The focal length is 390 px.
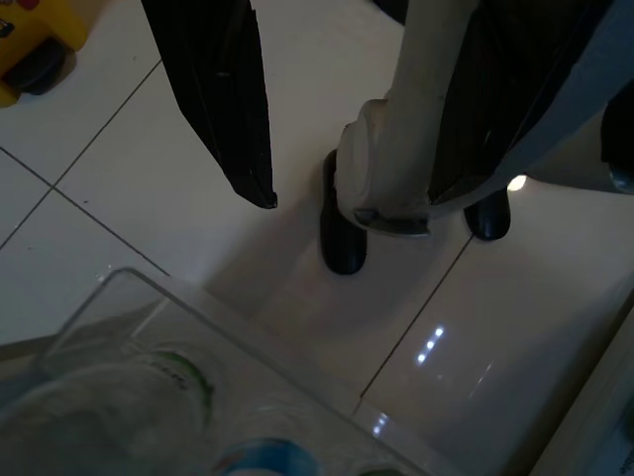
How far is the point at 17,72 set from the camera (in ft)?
1.83

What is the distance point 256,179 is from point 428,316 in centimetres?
57.2

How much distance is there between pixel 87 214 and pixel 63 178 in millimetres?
67

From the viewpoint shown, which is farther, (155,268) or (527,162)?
(155,268)

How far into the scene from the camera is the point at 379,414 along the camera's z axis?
605mm

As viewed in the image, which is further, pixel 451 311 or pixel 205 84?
pixel 451 311

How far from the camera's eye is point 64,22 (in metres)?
0.55

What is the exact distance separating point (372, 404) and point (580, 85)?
60.6cm

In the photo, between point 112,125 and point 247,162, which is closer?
point 247,162

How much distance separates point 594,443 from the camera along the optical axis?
52.5 centimetres

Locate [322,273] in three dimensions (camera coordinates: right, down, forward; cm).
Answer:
(0.8, 4.4, 62.0)

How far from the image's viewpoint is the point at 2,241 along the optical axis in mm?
604

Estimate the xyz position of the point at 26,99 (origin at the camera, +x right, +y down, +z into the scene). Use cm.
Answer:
(-45.9, -22.9, 61.1)

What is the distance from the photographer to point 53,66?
0.58m

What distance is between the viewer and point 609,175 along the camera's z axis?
0.28 meters

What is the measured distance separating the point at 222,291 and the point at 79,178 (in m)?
0.29

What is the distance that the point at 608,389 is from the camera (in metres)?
0.55

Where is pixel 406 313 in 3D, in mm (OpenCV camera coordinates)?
(142, 109, 621)

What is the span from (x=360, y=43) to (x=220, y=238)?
15.03 inches

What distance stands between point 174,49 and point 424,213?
26.4 cm

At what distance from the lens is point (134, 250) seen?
0.61 m
